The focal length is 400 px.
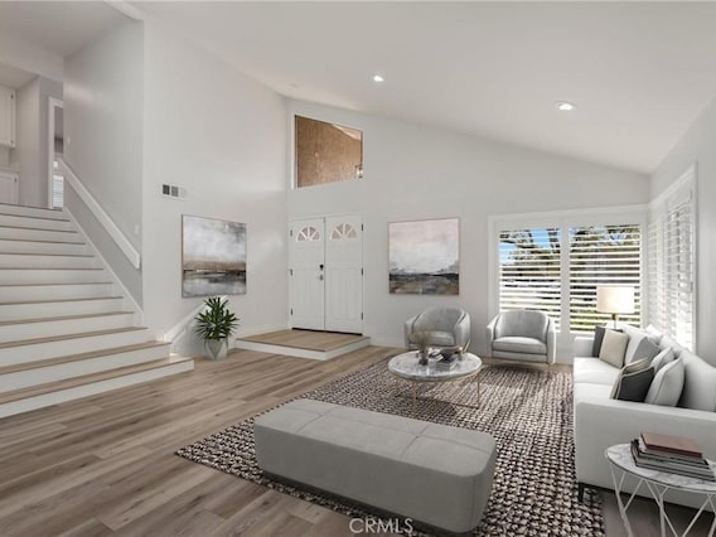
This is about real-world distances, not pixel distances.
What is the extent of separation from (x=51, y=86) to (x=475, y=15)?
29.7ft

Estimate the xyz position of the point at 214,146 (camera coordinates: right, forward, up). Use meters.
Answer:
(-2.32, 6.54, 1.98)

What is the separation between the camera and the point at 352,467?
2.15 m

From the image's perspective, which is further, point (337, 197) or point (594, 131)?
point (337, 197)

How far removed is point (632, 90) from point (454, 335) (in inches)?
136

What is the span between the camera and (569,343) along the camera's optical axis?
5.40 metres

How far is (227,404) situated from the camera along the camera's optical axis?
3.96 m

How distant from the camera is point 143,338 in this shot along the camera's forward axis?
5.34m

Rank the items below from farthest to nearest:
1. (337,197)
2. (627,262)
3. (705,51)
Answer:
(337,197)
(627,262)
(705,51)

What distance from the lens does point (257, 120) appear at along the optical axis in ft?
24.0

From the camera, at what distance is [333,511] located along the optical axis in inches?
86.6

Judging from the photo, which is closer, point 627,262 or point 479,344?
point 627,262

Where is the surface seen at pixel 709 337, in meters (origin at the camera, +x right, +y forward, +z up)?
(2.49, 2.78, -0.49)

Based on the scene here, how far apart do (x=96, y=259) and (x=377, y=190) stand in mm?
4487

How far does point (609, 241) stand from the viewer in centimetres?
519

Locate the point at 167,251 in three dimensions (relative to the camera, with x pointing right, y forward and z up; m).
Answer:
(-2.74, 5.80, 0.25)

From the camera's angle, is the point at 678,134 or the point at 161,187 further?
the point at 161,187

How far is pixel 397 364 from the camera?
3954 mm

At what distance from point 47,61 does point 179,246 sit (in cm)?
431

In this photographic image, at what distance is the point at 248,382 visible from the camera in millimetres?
4698

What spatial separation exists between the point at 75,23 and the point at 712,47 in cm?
731

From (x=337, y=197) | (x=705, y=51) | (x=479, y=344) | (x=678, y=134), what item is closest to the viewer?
(x=705, y=51)

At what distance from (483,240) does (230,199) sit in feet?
13.8
